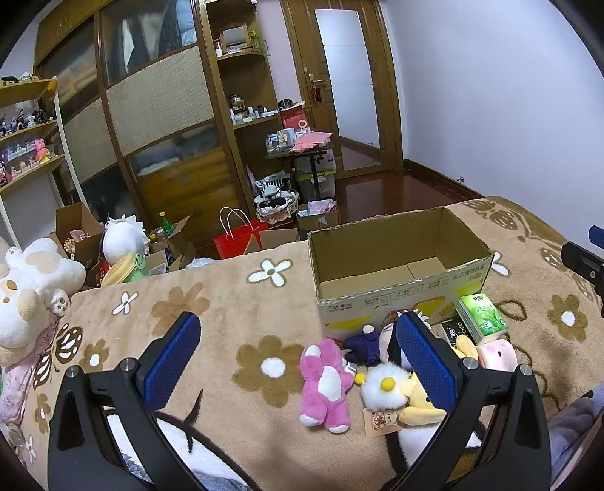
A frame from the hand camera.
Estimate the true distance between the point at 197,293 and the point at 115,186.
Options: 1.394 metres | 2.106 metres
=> 1.394 metres
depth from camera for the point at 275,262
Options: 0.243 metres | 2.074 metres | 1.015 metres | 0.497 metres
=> 0.497 metres
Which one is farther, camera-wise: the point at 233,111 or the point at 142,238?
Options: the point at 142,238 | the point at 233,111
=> the point at 233,111
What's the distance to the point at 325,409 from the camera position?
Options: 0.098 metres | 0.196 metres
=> 0.196 metres
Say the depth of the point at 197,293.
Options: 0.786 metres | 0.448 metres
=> 0.448 metres
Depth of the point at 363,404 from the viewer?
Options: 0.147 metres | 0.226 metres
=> 0.226 metres
